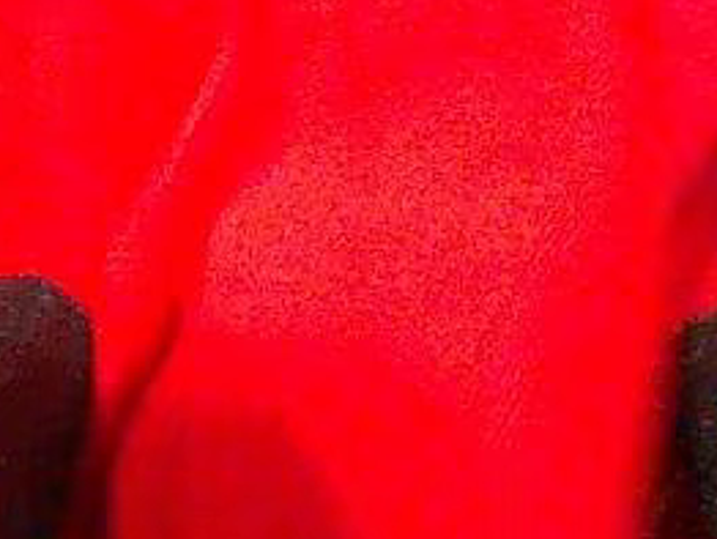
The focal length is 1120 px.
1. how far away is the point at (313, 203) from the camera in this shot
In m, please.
0.102
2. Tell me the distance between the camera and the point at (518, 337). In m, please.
0.092
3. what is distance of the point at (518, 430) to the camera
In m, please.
0.090
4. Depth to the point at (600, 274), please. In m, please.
0.094
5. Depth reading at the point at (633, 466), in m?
0.092
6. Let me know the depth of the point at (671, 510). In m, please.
0.096
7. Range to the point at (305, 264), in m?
0.099
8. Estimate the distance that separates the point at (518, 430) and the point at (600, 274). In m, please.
0.015
